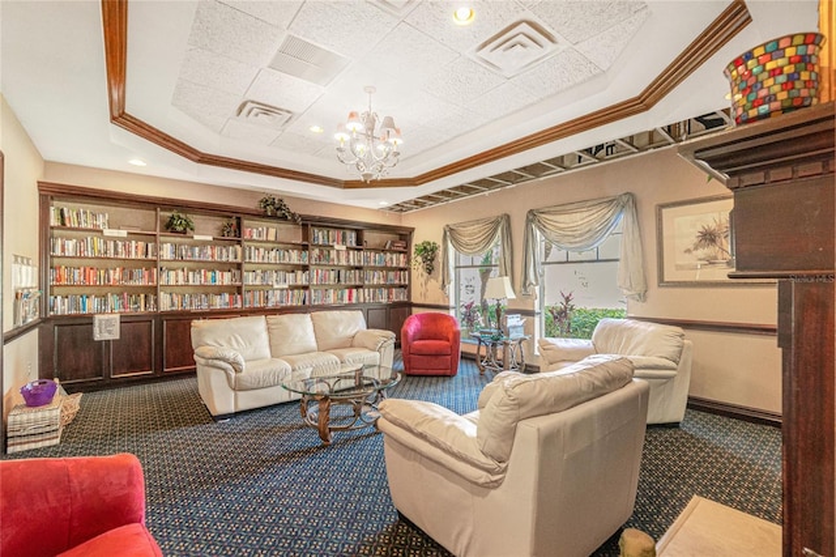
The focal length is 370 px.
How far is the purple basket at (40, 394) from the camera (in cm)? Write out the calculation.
Edges: (20, 392), (56, 392)
Real size ≈ 29.5 cm
Size in the image = 56 − 20 = 36 px
Depth = focal length × real size ÷ size in the image = 370 × 29.5 ÷ 36 = 303.2 cm
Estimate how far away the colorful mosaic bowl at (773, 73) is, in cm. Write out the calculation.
Edges: (723, 71), (823, 43)
Real size ≈ 20.9 cm
Size in the image = √((823 − 723)² + (71 − 43)²) = 104 px
Depth = focal length × real size ÷ size in the image = 370 × 20.9 ÷ 104 = 74.4 cm
